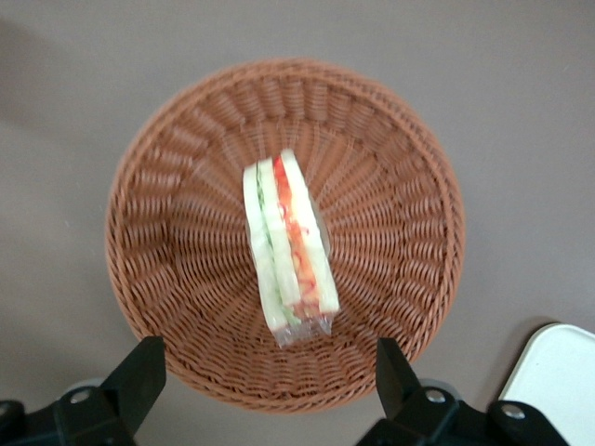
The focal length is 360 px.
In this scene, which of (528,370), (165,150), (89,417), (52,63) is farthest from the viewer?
(528,370)

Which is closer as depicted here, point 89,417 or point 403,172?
point 89,417

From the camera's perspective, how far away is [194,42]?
32.6cm

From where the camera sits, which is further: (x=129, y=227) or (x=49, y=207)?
(x=49, y=207)

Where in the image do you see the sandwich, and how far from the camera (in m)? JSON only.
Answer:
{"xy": [286, 242], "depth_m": 0.232}

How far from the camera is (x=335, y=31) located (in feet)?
1.077

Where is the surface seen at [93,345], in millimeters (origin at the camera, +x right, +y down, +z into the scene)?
(-204, 116, 353)

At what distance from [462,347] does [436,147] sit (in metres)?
0.209

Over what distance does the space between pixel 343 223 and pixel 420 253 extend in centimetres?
7.2

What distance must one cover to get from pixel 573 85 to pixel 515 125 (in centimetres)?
6.4

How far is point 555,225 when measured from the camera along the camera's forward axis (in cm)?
35.1

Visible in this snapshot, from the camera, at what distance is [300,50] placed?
1.080 ft

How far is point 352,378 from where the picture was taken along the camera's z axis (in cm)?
30.9

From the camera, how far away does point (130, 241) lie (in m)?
0.300

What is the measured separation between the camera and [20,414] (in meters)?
0.104

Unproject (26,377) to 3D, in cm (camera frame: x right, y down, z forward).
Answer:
(-27.1, 14.8, 35.5)

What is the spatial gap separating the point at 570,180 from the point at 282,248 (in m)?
0.303

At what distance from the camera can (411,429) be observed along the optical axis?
0.086 m
